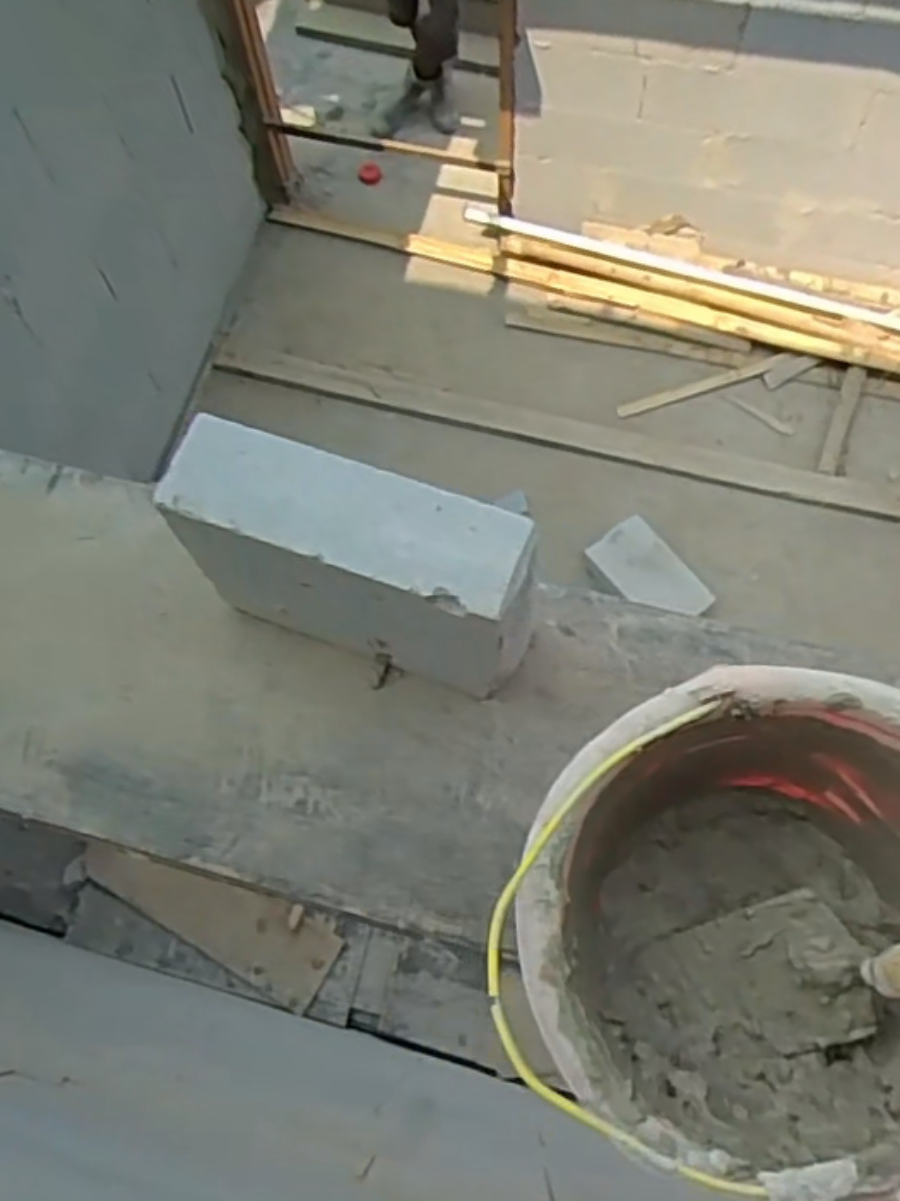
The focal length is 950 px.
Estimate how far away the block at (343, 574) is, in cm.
70.0
